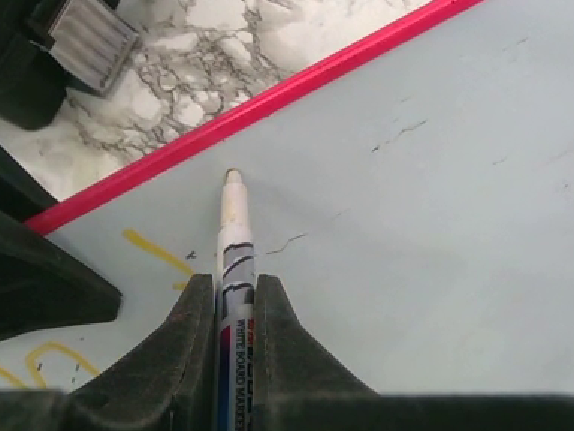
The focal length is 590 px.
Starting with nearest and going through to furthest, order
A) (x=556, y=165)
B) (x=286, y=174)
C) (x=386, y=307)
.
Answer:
(x=286, y=174)
(x=556, y=165)
(x=386, y=307)

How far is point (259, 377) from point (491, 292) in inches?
7.19

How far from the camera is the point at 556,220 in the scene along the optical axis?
0.228 m

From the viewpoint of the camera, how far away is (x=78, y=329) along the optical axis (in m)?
0.207

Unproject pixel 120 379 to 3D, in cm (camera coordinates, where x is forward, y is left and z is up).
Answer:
(8.2, 2.4, -2.3)

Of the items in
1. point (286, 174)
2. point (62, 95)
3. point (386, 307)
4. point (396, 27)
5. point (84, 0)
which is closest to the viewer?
point (396, 27)

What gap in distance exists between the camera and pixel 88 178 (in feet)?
1.632

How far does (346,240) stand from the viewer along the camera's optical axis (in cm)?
21.1

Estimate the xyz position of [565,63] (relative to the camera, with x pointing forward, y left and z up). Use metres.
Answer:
(0.187, -0.088, 0.048)

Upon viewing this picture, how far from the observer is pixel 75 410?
0.111ft

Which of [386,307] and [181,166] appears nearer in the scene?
[181,166]

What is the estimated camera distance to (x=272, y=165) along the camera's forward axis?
187 millimetres

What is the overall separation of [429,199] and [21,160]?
1.398 feet

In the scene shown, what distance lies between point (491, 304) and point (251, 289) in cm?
15.2

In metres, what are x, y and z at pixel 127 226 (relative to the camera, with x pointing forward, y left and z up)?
(0.188, 0.051, -0.004)

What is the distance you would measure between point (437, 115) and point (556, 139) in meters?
0.048

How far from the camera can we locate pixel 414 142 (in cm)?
19.2

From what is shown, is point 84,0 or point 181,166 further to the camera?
point 84,0

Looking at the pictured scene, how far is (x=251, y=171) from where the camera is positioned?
187mm

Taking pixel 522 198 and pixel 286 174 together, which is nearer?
pixel 286 174

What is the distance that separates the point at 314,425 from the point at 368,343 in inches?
8.68

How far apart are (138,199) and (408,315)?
0.122m

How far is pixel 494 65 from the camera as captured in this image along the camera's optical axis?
0.595 ft
